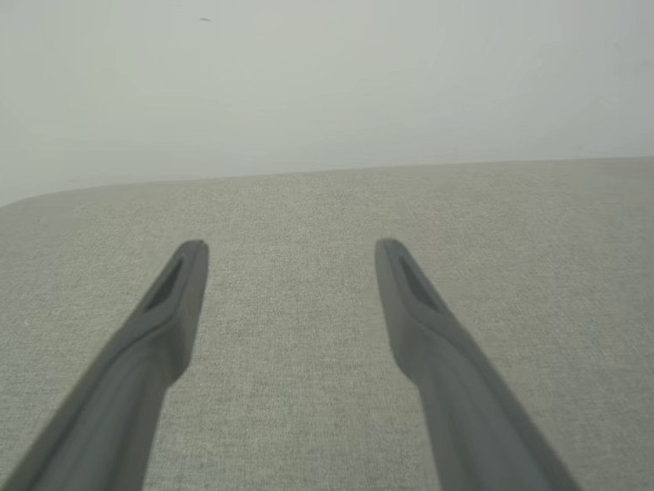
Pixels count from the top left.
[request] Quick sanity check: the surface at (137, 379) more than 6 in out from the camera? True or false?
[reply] false
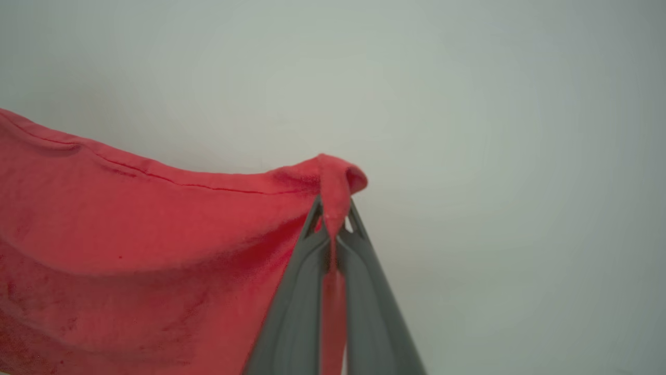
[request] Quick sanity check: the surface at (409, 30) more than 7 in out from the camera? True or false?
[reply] true
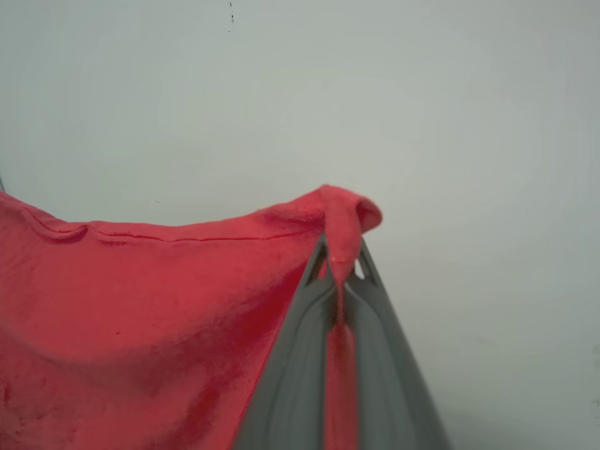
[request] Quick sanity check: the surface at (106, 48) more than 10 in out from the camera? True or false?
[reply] true
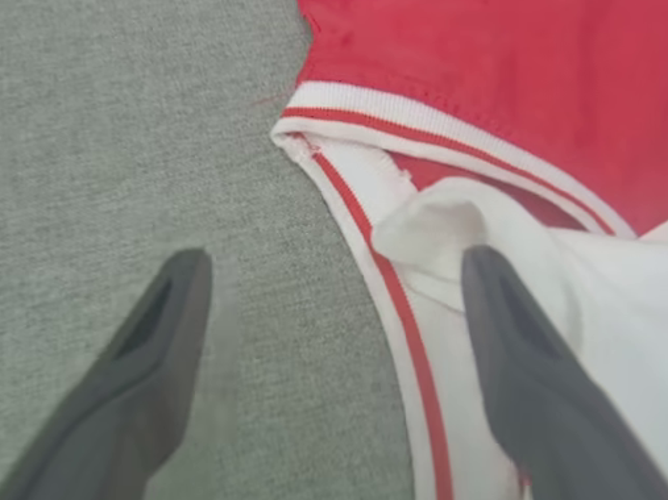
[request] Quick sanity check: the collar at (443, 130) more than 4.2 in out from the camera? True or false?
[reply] true
